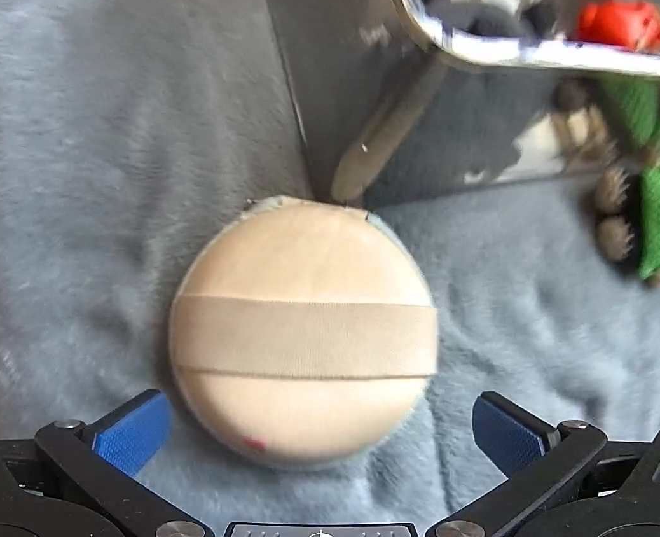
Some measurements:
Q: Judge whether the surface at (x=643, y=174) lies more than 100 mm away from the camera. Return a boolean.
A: true
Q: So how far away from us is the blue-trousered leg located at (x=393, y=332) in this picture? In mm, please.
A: I can't answer that: there isn't a blue-trousered leg in the photo.
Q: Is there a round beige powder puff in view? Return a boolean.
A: true
